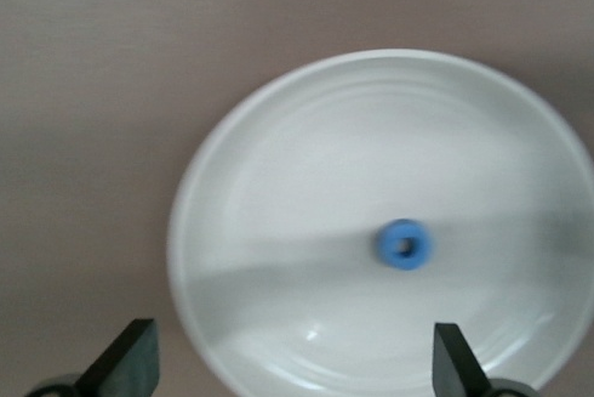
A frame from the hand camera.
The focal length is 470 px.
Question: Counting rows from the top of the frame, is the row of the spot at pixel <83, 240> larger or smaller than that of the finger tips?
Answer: smaller

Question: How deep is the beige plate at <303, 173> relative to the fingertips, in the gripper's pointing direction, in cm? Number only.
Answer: 6.6

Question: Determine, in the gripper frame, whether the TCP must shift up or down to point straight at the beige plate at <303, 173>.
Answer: up

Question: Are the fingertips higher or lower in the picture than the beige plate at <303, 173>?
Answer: lower

